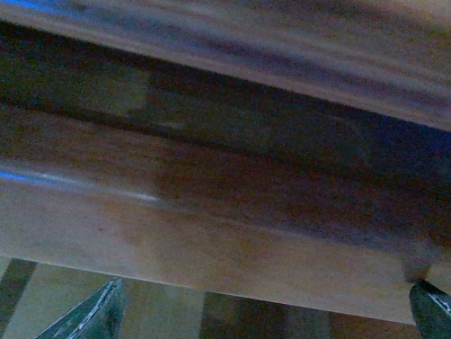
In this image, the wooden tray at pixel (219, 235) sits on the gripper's left.
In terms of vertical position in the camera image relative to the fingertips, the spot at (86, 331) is further down.
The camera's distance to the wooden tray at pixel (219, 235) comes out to 8.7 cm.
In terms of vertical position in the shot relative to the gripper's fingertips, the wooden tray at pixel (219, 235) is further up.
